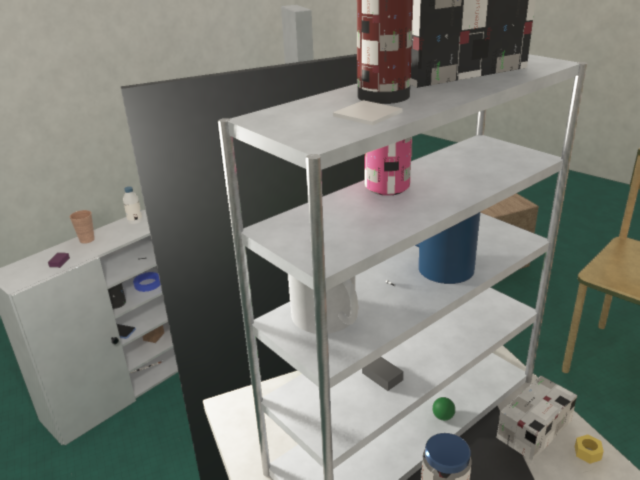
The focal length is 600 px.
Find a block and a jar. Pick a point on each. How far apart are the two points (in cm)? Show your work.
Block: pixel (383, 373), depth ≈ 91.8 cm
Jar: pixel (446, 458), depth ≈ 81.9 cm
Offset in the image plane ≈ 12.0 cm
Depth offset = 91.8 − 81.9 = 9.9 cm
Total distance = √(offset in the image plane² + depth offset²) = √(12.0² + 9.9²) = 15.6 cm
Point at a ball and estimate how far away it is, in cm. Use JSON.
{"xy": [443, 408], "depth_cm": 102.4}
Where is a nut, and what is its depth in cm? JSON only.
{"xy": [587, 453], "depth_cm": 97.1}
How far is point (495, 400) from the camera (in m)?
1.083
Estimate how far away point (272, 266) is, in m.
1.460
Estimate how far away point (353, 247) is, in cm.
71.6
